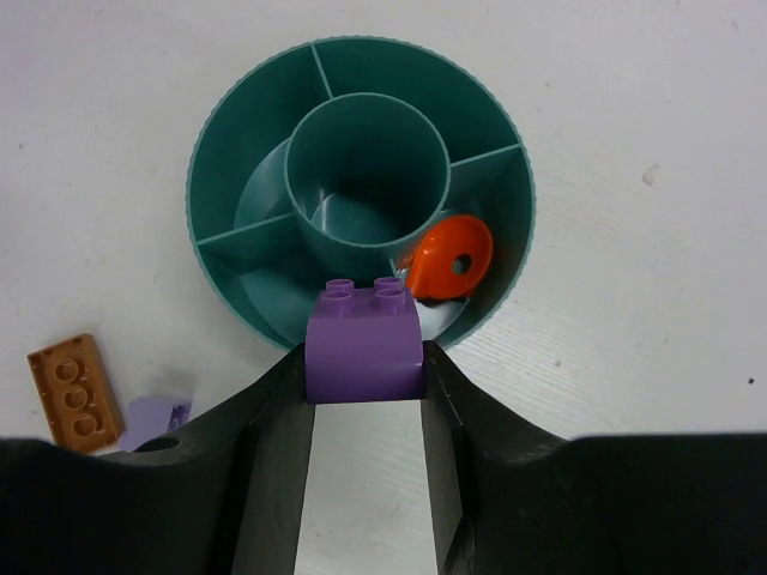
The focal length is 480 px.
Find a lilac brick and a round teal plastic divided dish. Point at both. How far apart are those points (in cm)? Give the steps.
Lilac brick: at (363, 353), depth ≈ 12.7 cm
Round teal plastic divided dish: at (350, 143), depth ≈ 21.3 cm
Offset in the image plane ≈ 8.4 cm
Depth offset = 21.3 − 12.7 = 8.6 cm
Distance = √(offset in the image plane² + depth offset²) = √(8.4² + 8.6²) = 12.0 cm
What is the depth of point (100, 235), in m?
0.282
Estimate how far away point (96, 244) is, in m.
0.281
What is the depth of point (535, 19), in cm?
33.2
